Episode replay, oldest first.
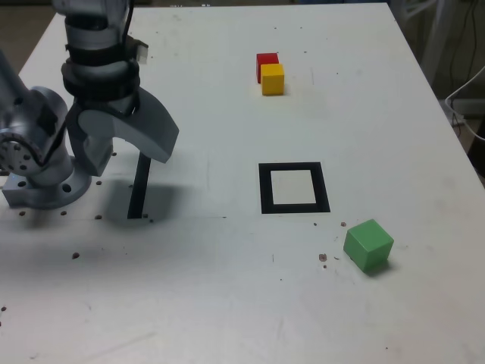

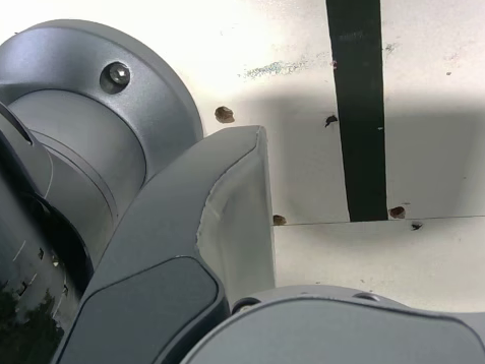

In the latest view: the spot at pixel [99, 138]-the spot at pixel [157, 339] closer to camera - the spot at pixel [157, 339]
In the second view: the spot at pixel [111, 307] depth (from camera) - 7.0 centimetres
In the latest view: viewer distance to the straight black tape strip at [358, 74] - 16.3 centimetres
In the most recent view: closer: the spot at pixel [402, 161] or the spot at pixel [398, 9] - the spot at pixel [398, 9]
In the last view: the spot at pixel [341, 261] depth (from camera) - 23.6 centimetres
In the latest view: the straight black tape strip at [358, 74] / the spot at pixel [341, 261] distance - 11.8 centimetres
